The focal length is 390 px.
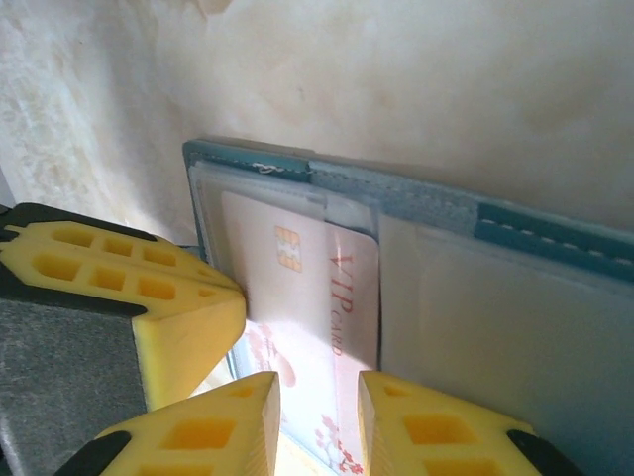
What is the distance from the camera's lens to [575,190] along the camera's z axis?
0.057 m

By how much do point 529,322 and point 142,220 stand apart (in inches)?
6.95

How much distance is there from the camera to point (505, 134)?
0.200ft

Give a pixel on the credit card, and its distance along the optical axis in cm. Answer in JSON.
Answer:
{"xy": [308, 279], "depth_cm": 10.2}

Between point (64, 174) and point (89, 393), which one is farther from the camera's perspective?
point (64, 174)

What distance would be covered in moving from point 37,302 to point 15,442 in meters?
0.038

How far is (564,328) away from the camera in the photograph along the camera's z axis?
62mm

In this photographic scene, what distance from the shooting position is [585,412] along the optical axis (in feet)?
0.211

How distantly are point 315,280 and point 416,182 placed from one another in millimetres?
39

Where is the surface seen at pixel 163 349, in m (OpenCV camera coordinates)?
(-0.037, 0.026, 0.094)

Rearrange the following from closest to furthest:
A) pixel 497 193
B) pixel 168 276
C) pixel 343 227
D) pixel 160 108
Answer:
1. pixel 497 193
2. pixel 343 227
3. pixel 168 276
4. pixel 160 108

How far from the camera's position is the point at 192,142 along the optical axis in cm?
12.3

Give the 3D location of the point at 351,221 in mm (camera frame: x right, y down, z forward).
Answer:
(7, -5, 86)

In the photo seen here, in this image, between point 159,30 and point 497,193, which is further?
point 159,30

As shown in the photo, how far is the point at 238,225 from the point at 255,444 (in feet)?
0.221

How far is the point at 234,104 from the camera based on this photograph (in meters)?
0.106

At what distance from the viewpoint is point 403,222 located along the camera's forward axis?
77mm

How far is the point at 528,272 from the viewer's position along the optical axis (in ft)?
0.208
